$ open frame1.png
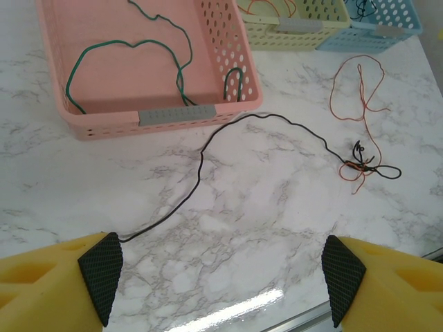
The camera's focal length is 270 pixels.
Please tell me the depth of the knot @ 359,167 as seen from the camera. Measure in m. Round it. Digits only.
0.46
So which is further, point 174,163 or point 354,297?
point 174,163
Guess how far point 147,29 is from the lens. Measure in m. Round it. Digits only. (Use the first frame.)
0.37
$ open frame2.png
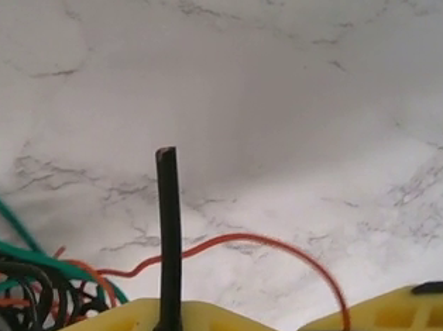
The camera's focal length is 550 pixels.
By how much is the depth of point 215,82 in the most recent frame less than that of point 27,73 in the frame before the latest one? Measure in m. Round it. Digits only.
0.06
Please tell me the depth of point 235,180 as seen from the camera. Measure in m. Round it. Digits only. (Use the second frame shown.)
0.25
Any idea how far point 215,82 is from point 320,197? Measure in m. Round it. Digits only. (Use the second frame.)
0.08
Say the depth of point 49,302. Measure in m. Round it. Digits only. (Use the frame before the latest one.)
0.06
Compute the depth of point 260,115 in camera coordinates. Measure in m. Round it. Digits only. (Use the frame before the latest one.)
0.41
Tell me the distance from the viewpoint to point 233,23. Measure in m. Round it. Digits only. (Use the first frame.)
0.34
